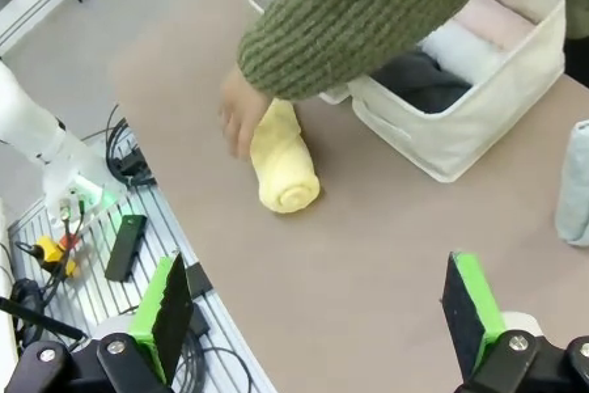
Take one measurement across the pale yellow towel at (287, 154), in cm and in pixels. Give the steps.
Physical size ≈ 7.8 cm
Edge pixels: (254, 166), (306, 148)
Size in pixels = √((306 − 254)² + (166 − 148)²) = 55 px
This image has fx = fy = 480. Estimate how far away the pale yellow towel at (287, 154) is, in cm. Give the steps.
Depth = focal length × physical size / size in pixels = 480 × 7.8 / 55 = 68.1 cm
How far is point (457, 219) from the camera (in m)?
0.585
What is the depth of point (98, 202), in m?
1.027
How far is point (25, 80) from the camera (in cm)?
322.8
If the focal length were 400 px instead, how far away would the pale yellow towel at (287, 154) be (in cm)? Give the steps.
Depth = focal length × physical size / size in pixels = 400 × 7.8 / 55 = 56.7 cm
